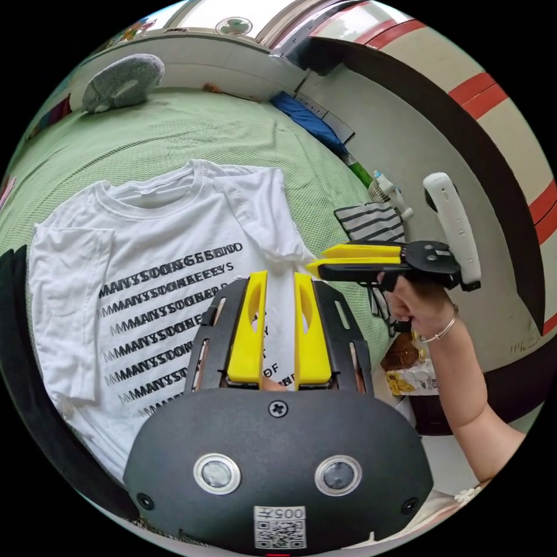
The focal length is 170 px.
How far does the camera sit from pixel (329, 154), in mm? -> About 968 millimetres.
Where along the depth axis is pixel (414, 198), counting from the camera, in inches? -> It's 36.3 inches away.
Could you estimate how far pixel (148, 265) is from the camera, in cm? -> About 23.8 centimetres.
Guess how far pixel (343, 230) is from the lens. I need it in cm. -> 54.9 centimetres.
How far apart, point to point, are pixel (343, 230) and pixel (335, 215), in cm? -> I get 6.4 centimetres.
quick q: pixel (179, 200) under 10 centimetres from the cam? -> No.
